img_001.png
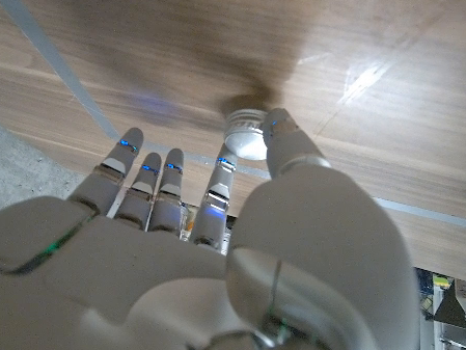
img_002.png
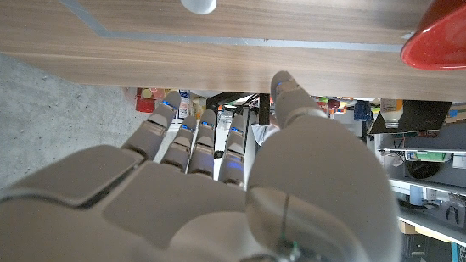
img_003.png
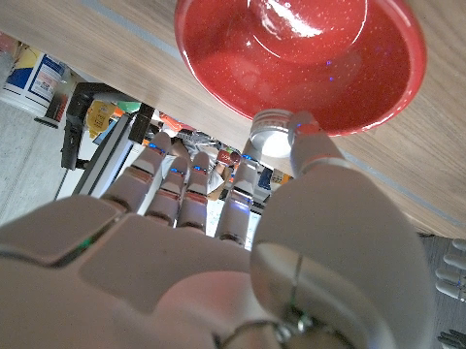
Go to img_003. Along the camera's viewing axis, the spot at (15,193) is 122.2 cm out.
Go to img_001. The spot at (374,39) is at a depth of 10.9 cm.
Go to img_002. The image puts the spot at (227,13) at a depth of 21.7 cm.
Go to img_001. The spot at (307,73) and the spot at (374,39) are 3.1 cm apart.
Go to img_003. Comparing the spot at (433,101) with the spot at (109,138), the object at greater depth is the spot at (109,138).
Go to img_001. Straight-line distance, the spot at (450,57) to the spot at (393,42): 2.4 cm.
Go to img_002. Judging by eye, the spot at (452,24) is 19.0 cm from the camera.
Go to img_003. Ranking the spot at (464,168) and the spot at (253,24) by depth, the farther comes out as the spot at (464,168).
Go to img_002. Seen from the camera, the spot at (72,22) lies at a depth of 24.8 cm.
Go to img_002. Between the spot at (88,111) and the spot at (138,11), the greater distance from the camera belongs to the spot at (88,111).
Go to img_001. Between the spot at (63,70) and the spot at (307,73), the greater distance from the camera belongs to the spot at (63,70).
